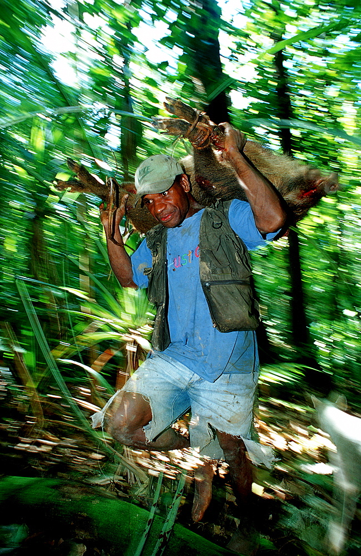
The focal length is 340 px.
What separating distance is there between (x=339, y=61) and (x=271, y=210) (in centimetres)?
284

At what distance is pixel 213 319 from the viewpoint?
194 cm

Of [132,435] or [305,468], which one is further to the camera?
[305,468]

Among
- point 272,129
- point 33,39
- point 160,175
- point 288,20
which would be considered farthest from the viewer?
point 272,129

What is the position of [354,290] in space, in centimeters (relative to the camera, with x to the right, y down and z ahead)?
(225, 16, 444)

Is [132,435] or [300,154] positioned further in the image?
[300,154]

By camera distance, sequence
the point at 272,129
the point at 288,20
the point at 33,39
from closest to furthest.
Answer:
1. the point at 33,39
2. the point at 288,20
3. the point at 272,129

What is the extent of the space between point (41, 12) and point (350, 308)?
4468 mm

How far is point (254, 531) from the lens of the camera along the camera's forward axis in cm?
206

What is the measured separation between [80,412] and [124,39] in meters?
2.98

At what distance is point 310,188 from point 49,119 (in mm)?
1981

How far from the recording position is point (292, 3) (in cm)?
322

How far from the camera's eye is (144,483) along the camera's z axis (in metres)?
2.38

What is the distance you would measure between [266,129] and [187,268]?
2.72 meters

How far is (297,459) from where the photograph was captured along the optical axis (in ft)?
9.13

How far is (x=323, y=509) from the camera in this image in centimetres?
222

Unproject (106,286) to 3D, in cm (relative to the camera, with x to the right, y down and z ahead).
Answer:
(-61, 7, 280)

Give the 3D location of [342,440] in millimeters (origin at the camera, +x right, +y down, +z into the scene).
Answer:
(1130, 1134, 2391)

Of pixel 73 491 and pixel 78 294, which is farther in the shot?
pixel 78 294

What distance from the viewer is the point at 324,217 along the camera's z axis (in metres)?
4.54

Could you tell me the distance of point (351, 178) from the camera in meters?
4.21

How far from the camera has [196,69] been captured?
300 cm

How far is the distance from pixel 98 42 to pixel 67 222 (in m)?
1.52
